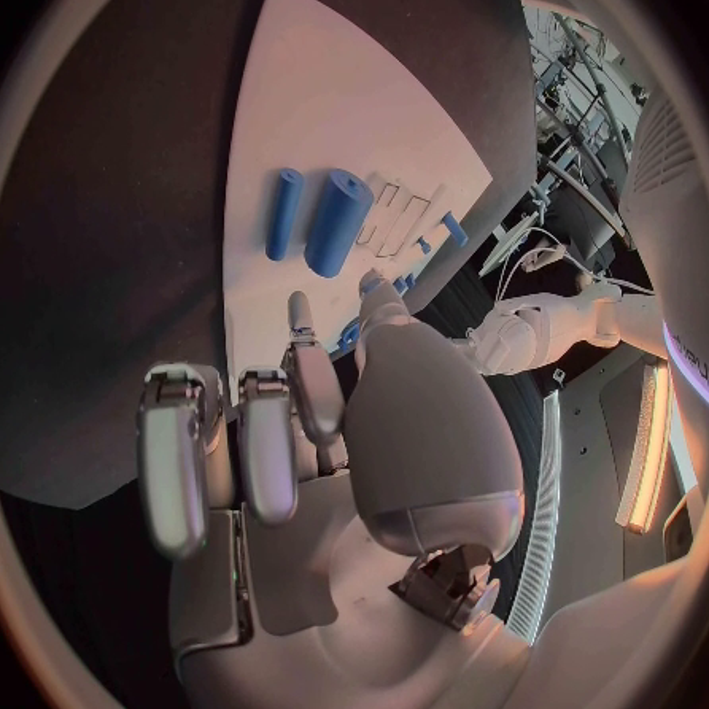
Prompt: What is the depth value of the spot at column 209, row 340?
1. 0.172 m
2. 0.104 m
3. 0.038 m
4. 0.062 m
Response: 1.

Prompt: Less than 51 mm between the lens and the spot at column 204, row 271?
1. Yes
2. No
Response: 2.

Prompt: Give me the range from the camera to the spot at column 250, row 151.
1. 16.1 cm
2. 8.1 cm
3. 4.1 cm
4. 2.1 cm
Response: 2.

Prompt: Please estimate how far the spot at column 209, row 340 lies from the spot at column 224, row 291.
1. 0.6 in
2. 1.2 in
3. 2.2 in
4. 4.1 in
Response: 3.

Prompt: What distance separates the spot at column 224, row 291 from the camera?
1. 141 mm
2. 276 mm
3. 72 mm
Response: 1.

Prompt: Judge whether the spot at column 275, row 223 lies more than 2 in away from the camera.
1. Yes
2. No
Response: 1.

